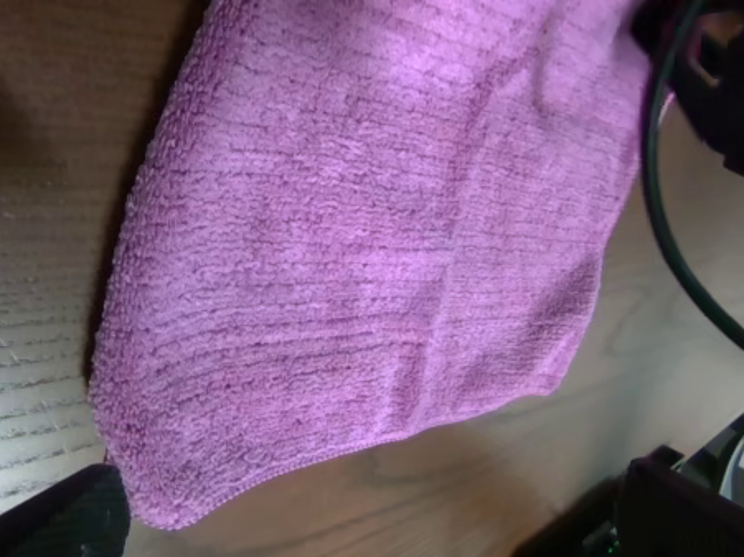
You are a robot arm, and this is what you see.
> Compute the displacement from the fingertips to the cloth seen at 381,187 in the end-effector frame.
right by 0.8 centimeters, up by 1.9 centimeters, forward by 13.5 centimeters
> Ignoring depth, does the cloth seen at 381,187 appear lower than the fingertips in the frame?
no
